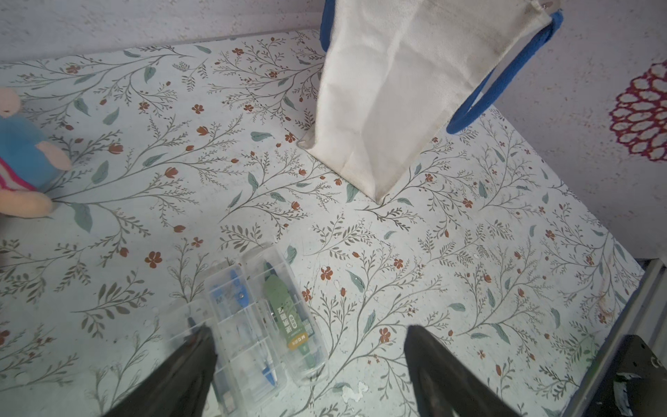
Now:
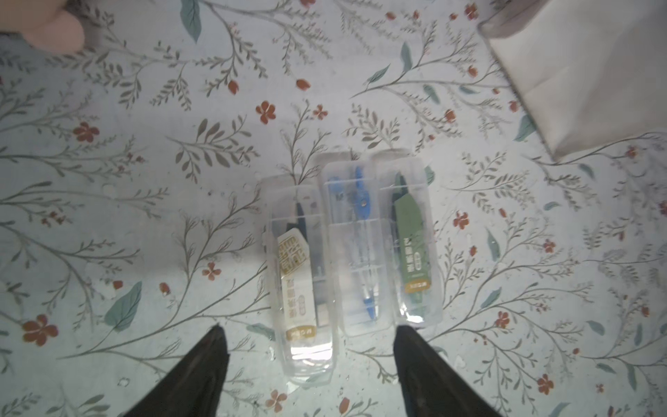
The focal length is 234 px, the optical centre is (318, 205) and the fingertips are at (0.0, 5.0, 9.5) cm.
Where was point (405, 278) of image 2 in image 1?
[287, 339]
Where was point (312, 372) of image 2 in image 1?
out of view
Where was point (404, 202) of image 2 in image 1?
[270, 282]
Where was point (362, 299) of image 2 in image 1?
[261, 371]
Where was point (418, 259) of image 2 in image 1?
[292, 320]
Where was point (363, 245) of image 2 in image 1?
[248, 327]
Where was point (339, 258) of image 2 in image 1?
[233, 346]
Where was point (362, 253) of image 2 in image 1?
[251, 334]
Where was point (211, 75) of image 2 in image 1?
[105, 250]
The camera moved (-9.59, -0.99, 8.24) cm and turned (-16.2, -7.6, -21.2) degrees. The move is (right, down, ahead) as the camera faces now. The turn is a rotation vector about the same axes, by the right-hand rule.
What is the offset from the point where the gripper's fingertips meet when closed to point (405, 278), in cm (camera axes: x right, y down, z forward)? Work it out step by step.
Same point in image 1: (287, 339)
Lens distortion: small
Corrected for the turn = (287, 339) rotated by (16.2, 7.6, 21.2) degrees = (290, 249)
Shift in x = 290 - 405 = -115 px
Pixels from centre = 290 - 318 = -28 px
Depth = (focal length * move right - pixels from centre * move ahead) / shift = (234 * (-9.59) - (-28) * 8.24) / (-115) = (-2244.06 - (-230.72)) / (-115) = -2013.34 / (-115) = 17.5 cm
Right of the camera: about 6.6 cm
Down from the camera: about 5.1 cm
Offset = (right, down, depth) - fingertips = (6.6, 5.1, 17.5) - (0.0, 5.0, 9.5) = (6.6, 0.1, 8.0) cm
If I closed now, would that point be between the fingertips? no
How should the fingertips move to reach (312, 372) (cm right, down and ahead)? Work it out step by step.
Same point in image 1: out of view, so can't triangulate
Depth by eye: about 16.3 cm
Right of the camera: about -0.3 cm
Down from the camera: about 10.9 cm
Offset = (right, down, depth) - fingertips = (-0.3, 10.9, 16.3) - (0.0, 5.0, 9.5) = (-0.3, 5.9, 6.8) cm
If I closed now, would that point be between the fingertips? no
